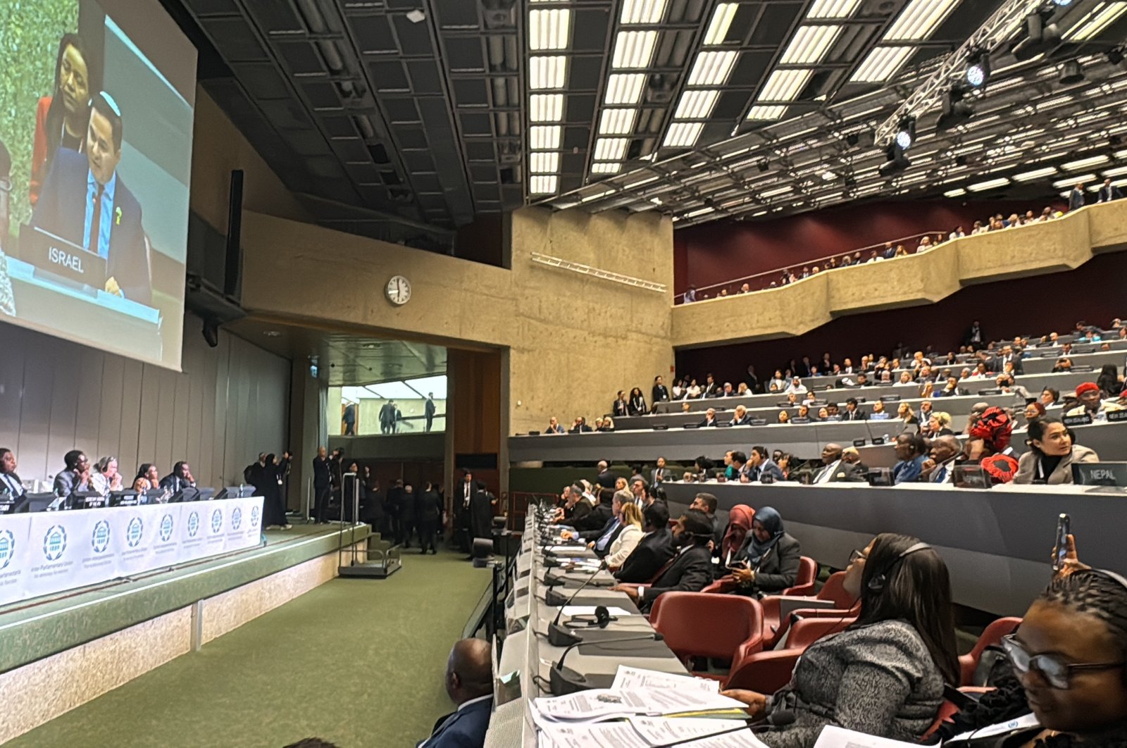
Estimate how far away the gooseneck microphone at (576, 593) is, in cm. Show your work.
Opposite edges: (604, 566), (552, 623)
True span across the view ~ 24.2 cm
Span in pixels = sqrt((604 - 552)**2 + (623 - 566)**2) = 77 px
Focal length ~ 750 px
Depth = focal length * true span / span in pixels = 750 * 24.2 / 77 = 235.7 cm
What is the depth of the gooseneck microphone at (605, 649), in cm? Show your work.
Opposite edges: (550, 676), (673, 655)
True span across the view ~ 29.8 cm
Span in pixels = sqrt((673 - 550)**2 + (676 - 655)**2) = 125 px
Depth = focal length * true span / span in pixels = 750 * 29.8 / 125 = 178.8 cm
